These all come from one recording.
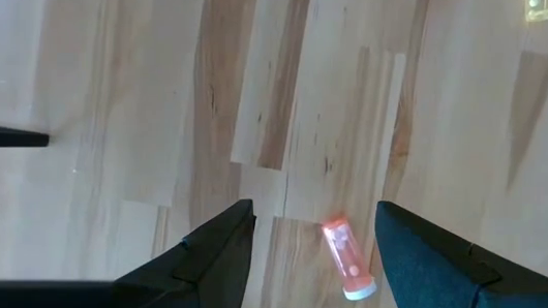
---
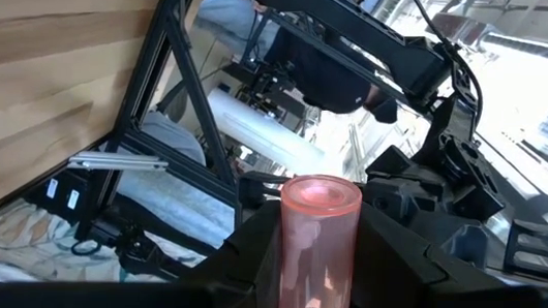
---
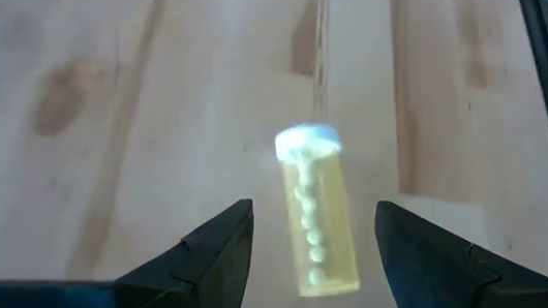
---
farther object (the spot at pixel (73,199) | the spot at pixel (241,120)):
The spot at pixel (241,120).
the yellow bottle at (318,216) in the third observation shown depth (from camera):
5.6 inches.
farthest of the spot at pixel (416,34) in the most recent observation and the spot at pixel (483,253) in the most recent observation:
The spot at pixel (416,34) in the most recent observation.
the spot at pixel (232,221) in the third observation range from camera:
3.4 inches.
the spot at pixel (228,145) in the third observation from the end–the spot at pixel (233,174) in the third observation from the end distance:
1.0 inches.
